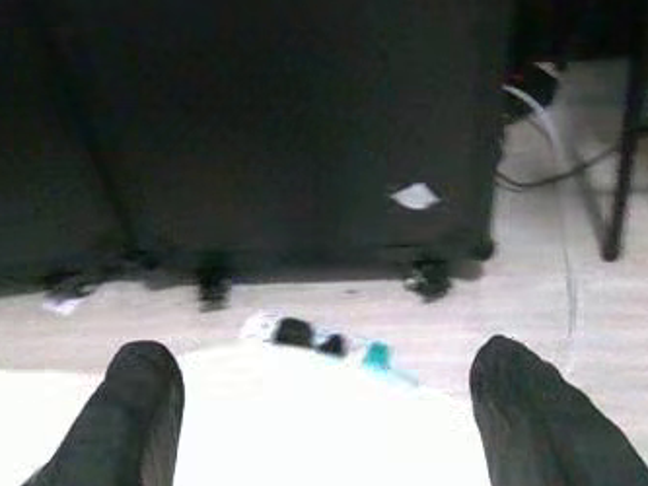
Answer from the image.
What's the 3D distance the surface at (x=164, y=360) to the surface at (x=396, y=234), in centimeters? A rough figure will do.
Close to 92 centimetres.

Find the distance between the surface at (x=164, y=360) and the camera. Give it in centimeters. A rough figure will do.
Somewhere near 10 centimetres.

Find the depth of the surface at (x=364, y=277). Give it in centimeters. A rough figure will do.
That's 111 centimetres.

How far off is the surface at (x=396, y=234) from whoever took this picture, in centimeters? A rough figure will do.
Roughly 101 centimetres.

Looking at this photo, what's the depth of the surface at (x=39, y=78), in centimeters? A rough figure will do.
Around 82 centimetres.

